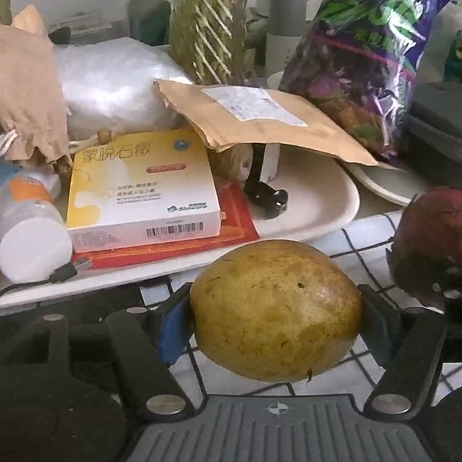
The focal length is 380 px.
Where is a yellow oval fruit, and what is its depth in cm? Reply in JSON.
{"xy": [276, 303], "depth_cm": 11.1}
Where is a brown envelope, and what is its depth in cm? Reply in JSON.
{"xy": [260, 119], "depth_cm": 25.3}
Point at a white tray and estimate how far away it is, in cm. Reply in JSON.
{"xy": [317, 216], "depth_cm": 30.3}
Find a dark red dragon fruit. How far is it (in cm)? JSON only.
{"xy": [450, 242], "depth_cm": 19.4}
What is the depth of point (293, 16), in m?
0.620
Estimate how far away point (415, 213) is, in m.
0.217
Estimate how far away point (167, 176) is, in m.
0.272
